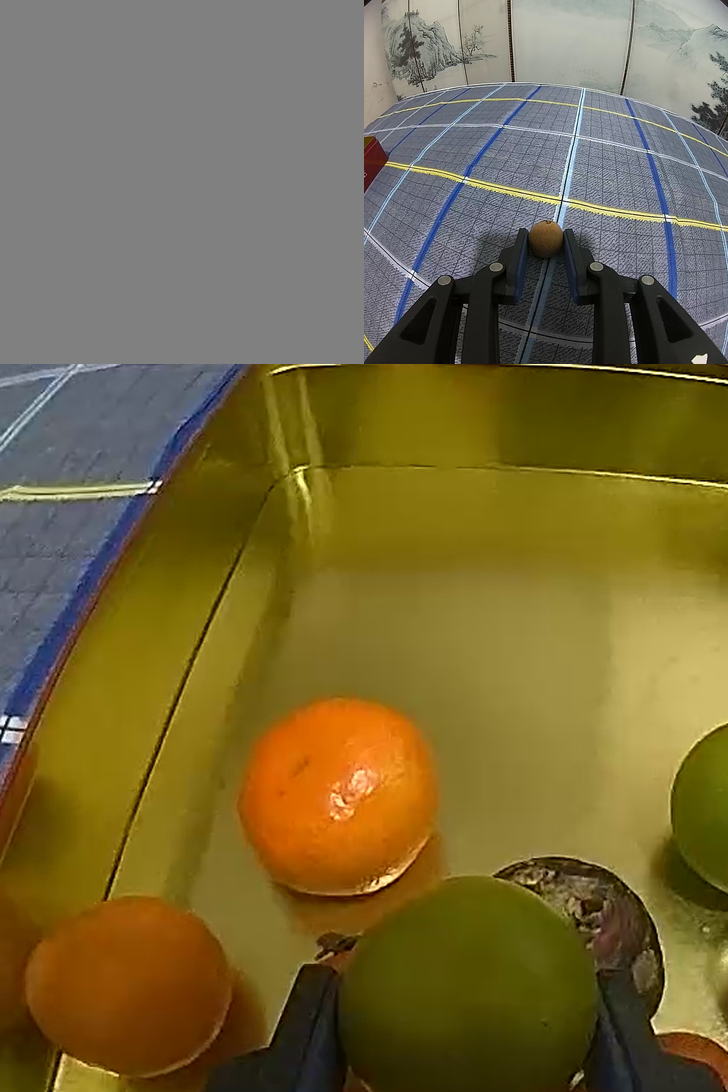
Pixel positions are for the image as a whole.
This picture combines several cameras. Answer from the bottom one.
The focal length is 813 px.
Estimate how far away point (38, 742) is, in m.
0.141
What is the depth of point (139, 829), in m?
0.182
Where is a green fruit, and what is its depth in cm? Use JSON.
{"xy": [465, 1004], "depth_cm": 9.8}
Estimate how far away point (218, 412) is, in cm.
19.7
